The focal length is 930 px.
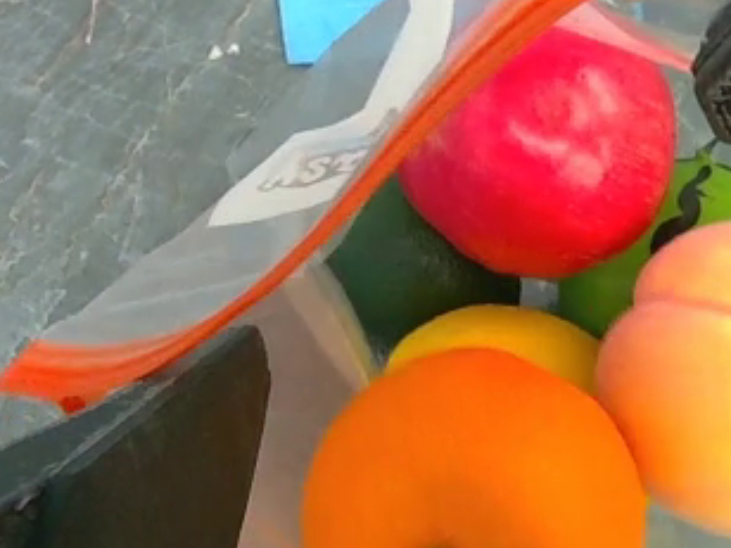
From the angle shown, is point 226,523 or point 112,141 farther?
point 112,141

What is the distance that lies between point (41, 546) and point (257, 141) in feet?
0.948

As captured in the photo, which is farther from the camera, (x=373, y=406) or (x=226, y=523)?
(x=373, y=406)

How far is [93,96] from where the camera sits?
379 millimetres

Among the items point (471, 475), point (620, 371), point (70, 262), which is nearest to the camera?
point (471, 475)

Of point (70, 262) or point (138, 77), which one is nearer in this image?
point (70, 262)

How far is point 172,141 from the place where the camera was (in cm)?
37.2

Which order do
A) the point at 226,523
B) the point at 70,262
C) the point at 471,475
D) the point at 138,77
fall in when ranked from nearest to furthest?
1. the point at 226,523
2. the point at 471,475
3. the point at 70,262
4. the point at 138,77

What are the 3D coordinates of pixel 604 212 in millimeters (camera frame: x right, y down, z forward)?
(60, -16, 229)

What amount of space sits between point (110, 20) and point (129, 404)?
1.014 ft

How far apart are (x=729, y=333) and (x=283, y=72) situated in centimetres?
24.0

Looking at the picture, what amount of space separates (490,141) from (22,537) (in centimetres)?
16.4

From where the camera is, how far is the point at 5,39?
1.273 feet

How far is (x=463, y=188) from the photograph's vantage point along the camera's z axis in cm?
23.6

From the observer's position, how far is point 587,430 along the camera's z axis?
189 millimetres

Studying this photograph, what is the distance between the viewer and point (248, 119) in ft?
1.233

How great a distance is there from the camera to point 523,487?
17.8 centimetres

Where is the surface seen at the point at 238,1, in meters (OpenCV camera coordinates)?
(-0.052, -0.114, 0.397)

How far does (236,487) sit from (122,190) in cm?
24.2

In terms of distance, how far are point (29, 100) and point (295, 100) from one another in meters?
0.100

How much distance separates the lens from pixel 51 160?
0.369 meters

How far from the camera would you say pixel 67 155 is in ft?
1.212

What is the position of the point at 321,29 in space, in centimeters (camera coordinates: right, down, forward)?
(-1.8, -10.2, 39.0)
